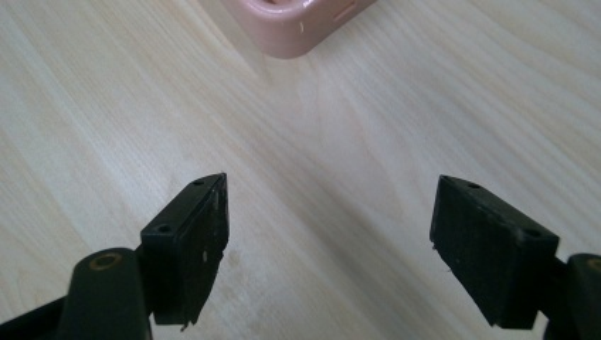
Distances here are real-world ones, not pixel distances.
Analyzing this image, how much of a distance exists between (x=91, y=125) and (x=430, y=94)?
0.181 meters

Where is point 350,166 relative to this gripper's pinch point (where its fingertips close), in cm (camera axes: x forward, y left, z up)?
(4.3, -1.7, 0.8)

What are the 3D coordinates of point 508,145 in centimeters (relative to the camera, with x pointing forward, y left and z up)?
(15.1, -10.3, 1.2)

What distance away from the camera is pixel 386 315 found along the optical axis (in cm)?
14.8

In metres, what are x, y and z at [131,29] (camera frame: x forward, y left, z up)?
(0.171, 0.095, 0.079)

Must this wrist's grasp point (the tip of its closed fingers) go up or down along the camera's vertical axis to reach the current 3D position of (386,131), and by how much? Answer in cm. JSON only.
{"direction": "up", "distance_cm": 2.6}

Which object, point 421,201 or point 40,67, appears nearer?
point 421,201

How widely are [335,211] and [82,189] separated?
0.442 feet

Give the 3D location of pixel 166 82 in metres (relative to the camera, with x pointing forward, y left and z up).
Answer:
(0.166, 0.072, 0.047)

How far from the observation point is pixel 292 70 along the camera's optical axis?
0.532 ft

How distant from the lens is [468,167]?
15.2 centimetres

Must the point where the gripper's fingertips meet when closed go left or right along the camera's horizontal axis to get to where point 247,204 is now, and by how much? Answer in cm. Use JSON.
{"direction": "left", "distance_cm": 3.6}

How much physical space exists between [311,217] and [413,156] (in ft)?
0.195

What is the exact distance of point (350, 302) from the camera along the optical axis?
15.0 cm

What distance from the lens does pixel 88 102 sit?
0.168 meters

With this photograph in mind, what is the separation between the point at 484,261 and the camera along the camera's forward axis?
0.074m

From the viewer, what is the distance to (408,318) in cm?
14.7

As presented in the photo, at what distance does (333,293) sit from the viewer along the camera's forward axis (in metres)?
0.150

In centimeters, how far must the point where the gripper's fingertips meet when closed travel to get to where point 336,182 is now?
4.4

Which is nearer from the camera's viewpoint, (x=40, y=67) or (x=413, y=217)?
(x=413, y=217)

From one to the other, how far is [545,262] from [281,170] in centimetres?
11.3

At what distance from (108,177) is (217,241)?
0.367ft

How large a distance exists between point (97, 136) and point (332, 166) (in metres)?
0.128

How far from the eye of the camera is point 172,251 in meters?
0.064
